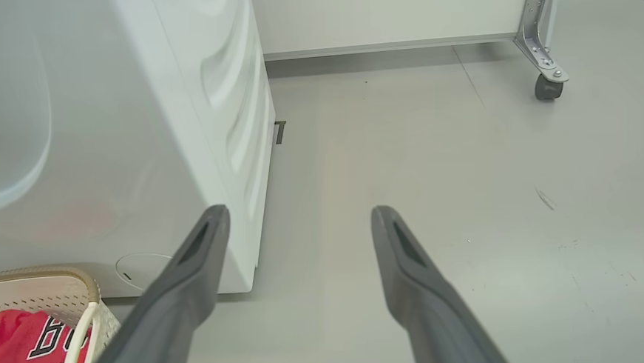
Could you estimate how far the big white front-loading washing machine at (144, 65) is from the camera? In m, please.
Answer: 0.242
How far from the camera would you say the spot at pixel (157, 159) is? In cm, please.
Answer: 29.2
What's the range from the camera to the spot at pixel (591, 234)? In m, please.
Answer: 0.527
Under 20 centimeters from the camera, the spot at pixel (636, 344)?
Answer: no
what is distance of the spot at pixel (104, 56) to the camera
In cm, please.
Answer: 23.2
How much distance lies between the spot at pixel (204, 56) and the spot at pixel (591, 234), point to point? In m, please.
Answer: 0.550
